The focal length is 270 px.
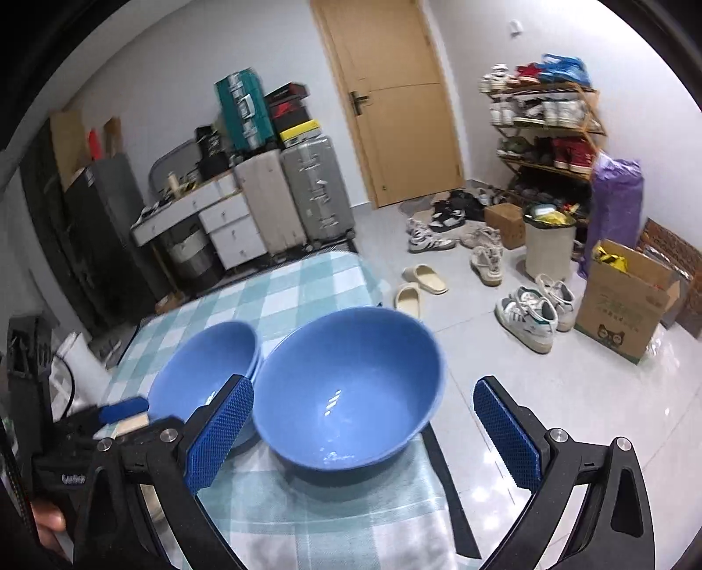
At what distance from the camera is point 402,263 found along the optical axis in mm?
1591

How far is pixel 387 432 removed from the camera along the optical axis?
0.871 feet

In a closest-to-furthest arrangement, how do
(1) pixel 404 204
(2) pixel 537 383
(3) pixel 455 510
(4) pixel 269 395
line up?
(4) pixel 269 395, (3) pixel 455 510, (2) pixel 537 383, (1) pixel 404 204

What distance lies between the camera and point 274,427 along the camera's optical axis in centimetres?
22.5

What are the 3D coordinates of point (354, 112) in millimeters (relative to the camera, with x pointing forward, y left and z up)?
(2102, 84, 1795)

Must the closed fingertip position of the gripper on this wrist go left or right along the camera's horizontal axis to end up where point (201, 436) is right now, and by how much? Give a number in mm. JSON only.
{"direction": "left", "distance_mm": 49}

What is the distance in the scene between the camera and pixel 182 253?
1.81 m

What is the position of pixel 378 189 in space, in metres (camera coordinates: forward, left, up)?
(2.604, -0.155, 1.153)

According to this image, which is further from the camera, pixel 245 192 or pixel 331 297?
pixel 245 192

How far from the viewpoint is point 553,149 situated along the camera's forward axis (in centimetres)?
99.7

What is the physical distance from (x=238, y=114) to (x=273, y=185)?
0.65m

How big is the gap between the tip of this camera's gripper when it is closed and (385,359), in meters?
0.20

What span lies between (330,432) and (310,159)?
1859 mm

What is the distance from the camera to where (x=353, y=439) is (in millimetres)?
268

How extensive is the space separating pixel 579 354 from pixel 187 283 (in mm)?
2779

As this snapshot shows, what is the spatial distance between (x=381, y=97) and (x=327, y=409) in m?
2.76

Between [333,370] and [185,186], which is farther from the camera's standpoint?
[185,186]

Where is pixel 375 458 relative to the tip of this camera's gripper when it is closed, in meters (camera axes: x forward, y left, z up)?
(0.039, -0.007, -0.077)

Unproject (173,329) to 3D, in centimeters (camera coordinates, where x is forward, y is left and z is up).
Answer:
(61.5, 53.7, -8.1)

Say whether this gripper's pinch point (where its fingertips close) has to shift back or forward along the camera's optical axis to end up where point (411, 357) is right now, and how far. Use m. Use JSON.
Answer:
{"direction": "forward", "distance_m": 0.158}

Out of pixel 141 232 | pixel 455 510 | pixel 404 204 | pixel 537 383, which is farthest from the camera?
pixel 404 204

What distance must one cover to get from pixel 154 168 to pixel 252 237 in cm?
136.3

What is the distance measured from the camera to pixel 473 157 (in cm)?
235.9

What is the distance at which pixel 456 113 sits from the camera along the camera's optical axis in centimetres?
221.2

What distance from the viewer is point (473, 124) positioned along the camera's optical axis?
6.866 feet

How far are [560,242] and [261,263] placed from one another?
6.791ft

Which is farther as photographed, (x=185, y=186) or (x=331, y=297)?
(x=185, y=186)
